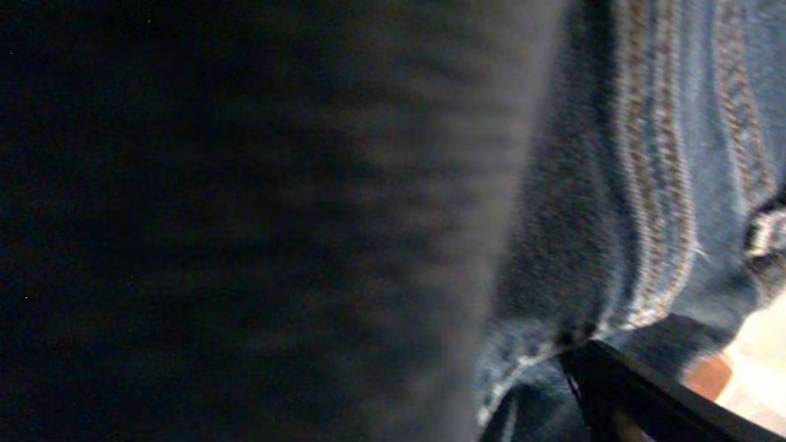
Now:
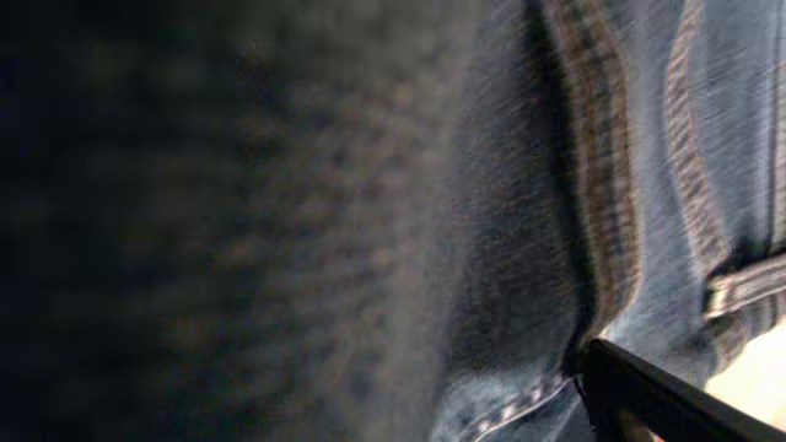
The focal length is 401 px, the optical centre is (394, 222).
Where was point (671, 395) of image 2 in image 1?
on the gripper
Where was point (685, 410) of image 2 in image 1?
on the gripper
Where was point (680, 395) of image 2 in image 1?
on the gripper
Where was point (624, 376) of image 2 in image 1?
on the gripper
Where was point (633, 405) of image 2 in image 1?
on the gripper
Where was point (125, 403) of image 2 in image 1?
on the gripper
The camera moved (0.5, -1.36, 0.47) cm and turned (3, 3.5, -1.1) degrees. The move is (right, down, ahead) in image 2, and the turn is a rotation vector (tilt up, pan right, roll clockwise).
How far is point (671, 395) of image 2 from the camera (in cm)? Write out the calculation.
In image 1: it moves with the camera, so can't triangulate
Estimated depth: about 6.7 cm
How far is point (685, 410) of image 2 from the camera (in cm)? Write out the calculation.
In image 1: it moves with the camera, so can't triangulate
Estimated depth: about 6.4 cm
